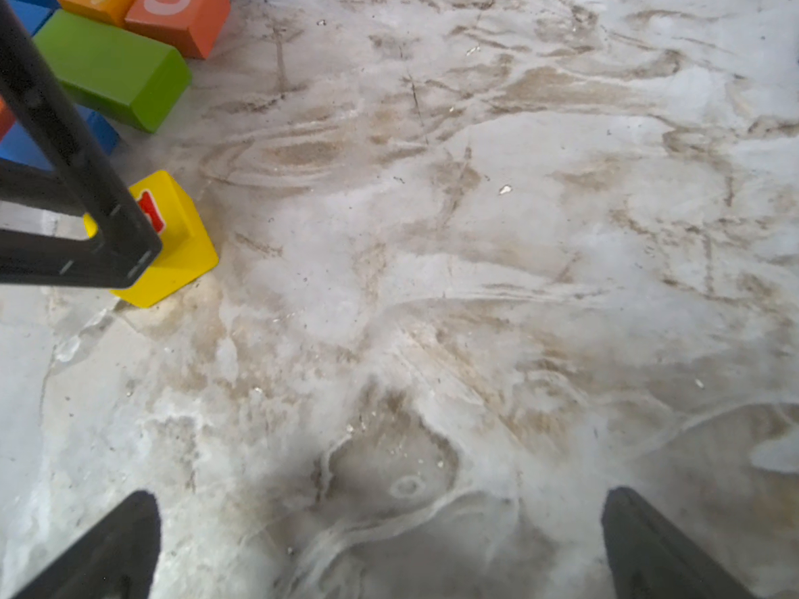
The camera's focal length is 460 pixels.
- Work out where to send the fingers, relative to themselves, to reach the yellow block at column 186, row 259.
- 6.2 cm left, 2.3 cm up, 6.3 cm forward
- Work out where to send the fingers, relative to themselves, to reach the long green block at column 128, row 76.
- 9.5 cm left, 6.8 cm up, 11.4 cm forward
